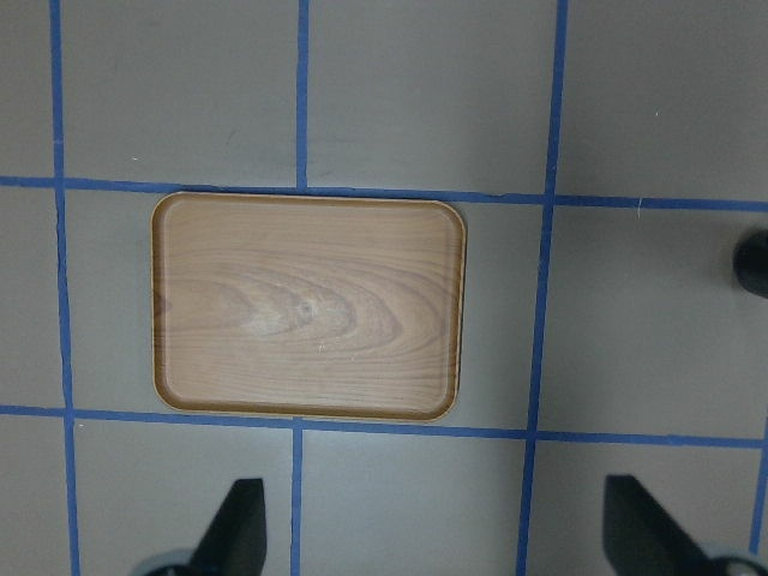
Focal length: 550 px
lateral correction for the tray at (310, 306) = left
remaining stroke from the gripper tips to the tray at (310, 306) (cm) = 40
